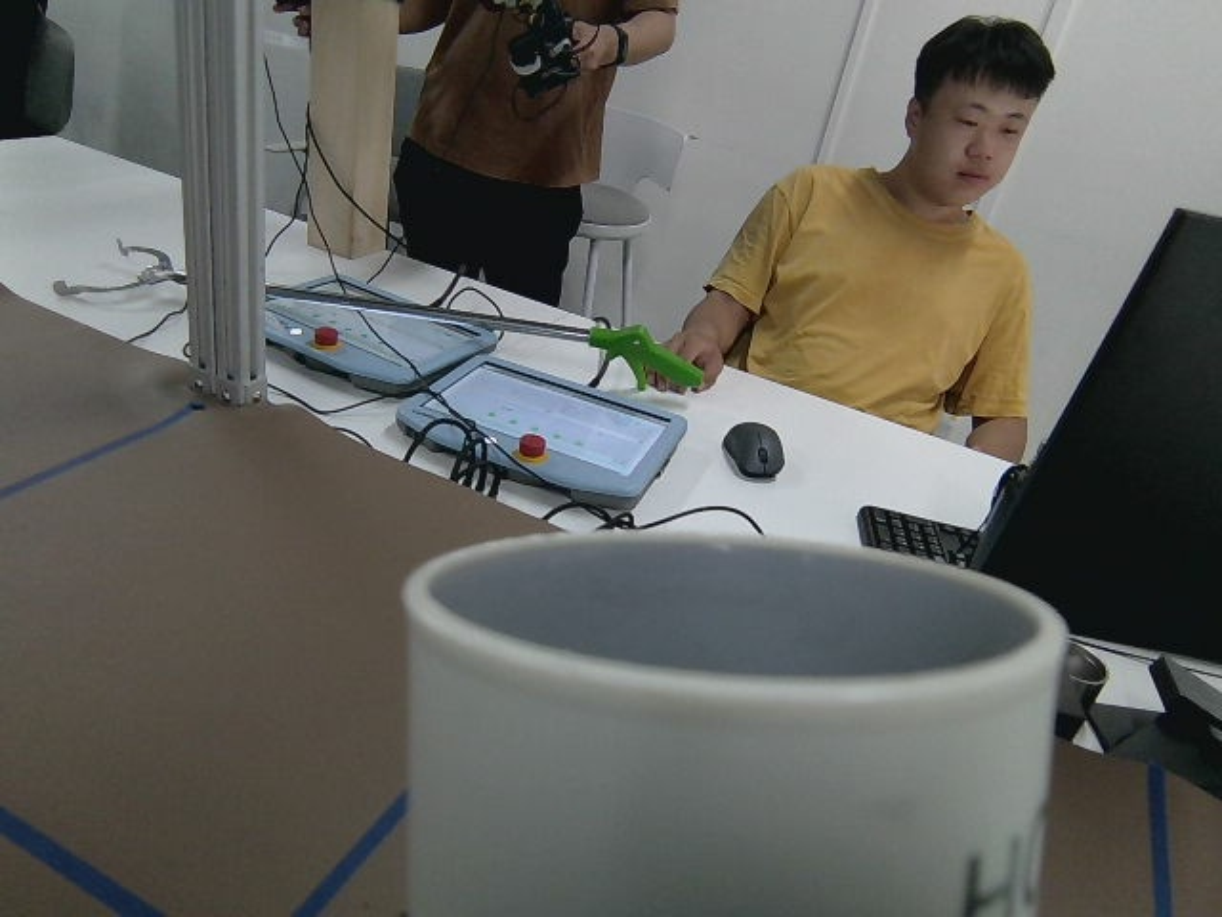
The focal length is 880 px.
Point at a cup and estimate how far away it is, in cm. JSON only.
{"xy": [663, 725], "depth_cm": 9.8}
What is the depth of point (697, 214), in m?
2.56
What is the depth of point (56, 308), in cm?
113.2
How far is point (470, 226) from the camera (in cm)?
177.4
